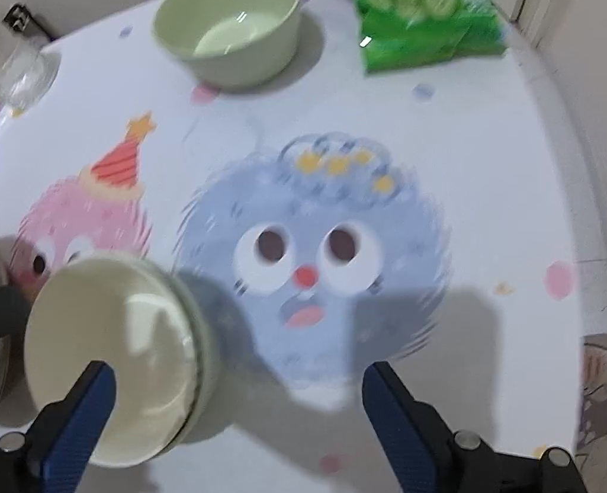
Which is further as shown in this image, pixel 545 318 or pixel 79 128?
pixel 79 128

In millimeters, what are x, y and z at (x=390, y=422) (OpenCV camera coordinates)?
(26, 49, 92)

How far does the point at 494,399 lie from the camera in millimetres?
193

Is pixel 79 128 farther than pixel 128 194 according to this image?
Yes

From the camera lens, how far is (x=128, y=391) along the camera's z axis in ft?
0.645

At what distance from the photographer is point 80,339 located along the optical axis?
18.5cm

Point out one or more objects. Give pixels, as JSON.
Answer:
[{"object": "pale green dish", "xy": [208, 366]}]

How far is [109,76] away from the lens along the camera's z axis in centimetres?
29.3

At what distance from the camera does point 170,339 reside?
21.0 cm

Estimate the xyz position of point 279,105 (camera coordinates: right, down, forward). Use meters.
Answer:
(-0.015, -0.104, 0.257)

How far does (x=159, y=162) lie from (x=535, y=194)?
0.916 ft

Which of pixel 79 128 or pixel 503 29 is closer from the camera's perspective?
pixel 503 29

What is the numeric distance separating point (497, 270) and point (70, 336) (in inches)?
10.56

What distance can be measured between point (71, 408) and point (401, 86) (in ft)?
0.901

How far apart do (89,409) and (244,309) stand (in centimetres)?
14.5

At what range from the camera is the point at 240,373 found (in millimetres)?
214

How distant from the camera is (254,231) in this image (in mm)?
235

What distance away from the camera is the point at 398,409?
8.9 cm
